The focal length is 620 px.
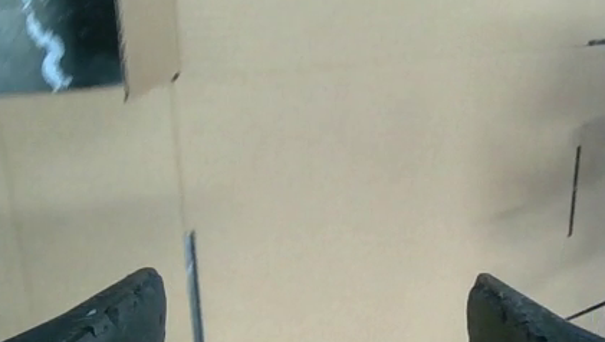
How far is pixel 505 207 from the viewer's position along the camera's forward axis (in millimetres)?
353

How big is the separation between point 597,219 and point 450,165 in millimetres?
150

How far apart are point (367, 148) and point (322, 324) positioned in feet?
0.285

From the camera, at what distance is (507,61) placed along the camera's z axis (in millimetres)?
331

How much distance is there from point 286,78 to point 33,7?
0.324 ft

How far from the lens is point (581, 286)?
16.29 inches

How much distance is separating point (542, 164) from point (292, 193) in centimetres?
17.2

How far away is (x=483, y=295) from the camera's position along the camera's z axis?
13.0 cm

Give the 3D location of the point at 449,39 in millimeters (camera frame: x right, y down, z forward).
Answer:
(72, -64, 305)

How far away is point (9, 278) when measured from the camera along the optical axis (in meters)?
0.218

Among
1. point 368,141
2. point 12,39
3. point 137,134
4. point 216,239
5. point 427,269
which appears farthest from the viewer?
point 427,269

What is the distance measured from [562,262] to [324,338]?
0.187 m

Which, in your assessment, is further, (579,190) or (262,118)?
(579,190)

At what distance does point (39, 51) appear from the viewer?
0.211 meters

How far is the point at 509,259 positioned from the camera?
364mm

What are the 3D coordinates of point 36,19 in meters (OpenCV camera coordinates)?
(-0.087, -0.049, 0.209)

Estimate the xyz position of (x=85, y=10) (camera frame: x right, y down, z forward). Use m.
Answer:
(-0.073, -0.054, 0.216)

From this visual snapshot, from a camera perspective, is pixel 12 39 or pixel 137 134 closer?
pixel 12 39

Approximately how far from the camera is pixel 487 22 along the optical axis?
0.317 metres

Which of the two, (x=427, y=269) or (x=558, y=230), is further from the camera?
(x=558, y=230)

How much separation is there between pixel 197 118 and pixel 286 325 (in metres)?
0.106

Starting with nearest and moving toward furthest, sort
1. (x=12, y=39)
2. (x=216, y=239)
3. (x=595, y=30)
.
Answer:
(x=12, y=39), (x=216, y=239), (x=595, y=30)

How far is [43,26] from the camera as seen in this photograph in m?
0.210
